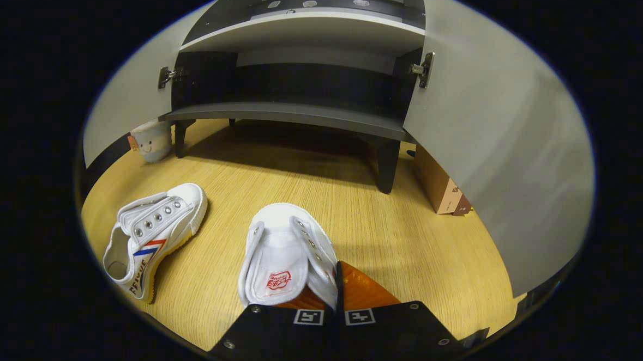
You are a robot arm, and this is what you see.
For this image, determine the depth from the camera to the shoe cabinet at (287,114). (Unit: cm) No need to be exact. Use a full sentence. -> The shoe cabinet at (287,114) appears at a camera distance of 22 cm.
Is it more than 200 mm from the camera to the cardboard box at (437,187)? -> yes
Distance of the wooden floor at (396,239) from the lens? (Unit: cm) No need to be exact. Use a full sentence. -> The camera is separated from the wooden floor at (396,239) by 21 cm.
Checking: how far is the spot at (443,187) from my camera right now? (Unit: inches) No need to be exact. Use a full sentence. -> From the lens, the spot at (443,187) is about 10 in away.
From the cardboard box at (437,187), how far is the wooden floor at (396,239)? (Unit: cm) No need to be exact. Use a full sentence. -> A string stretched from the cardboard box at (437,187) to the wooden floor at (396,239) would measure 14 cm.
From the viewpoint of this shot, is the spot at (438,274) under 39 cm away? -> yes
